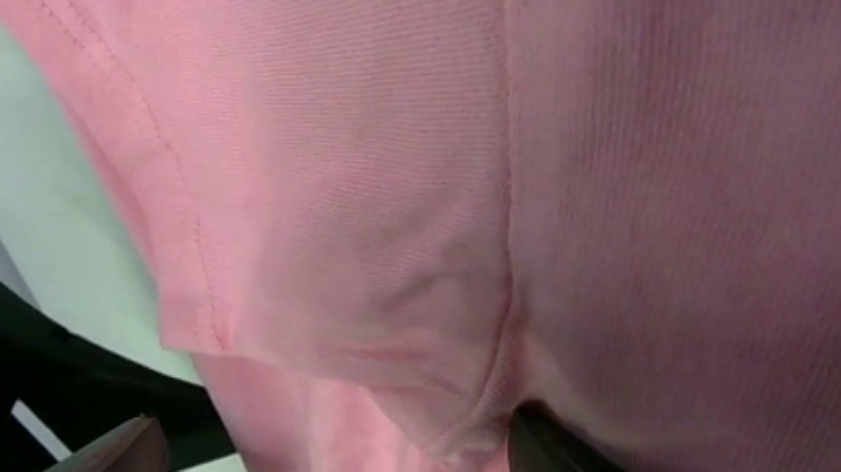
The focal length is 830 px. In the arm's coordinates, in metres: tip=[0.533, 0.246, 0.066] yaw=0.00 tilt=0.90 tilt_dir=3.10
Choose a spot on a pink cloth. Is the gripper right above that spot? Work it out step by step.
Pink cloth: pixel (477, 112)
Spot straight below the gripper: (394, 387)
Offset right in the image: about 0.007 m
Offset up in the image: about 0.060 m
Image right, in the arm's axes = (cos(yaw), sin(yaw)) = (cos(0.00), sin(0.00)) = (1.000, 0.000)
Image up, in the arm's axes = (-sin(yaw), cos(yaw)) = (0.000, 1.000)
Move = offset right * image right + offset up * image up = 0.007 * (1.000, 0.000) + 0.060 * (0.000, 1.000) = (0.007, 0.060) m
Target = tip + move = (0.533, 0.246) + (0.007, 0.060) = (0.540, 0.306) m
Length of the move = sqrt(0.007^2 + 0.060^2) = 0.060 m
Lined up (within 0.02 m)? 0.060 >= 0.02, so no
